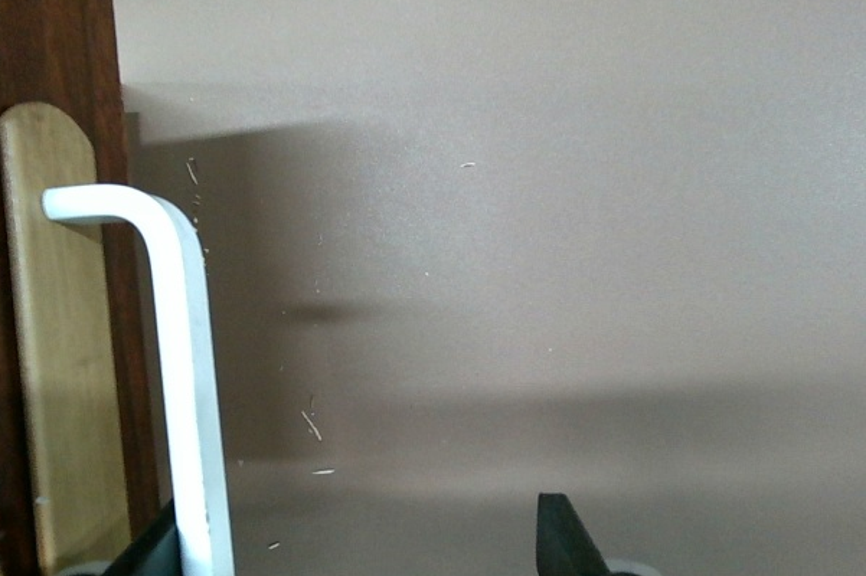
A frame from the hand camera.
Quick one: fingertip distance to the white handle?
approx 0.111 metres

